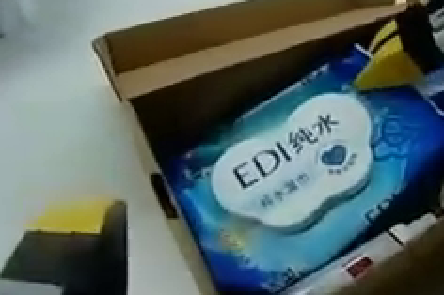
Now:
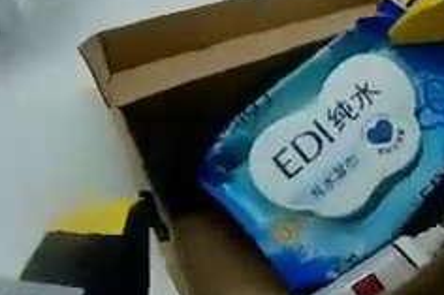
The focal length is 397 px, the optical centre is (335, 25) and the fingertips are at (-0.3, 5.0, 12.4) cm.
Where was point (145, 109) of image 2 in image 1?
[152, 102]
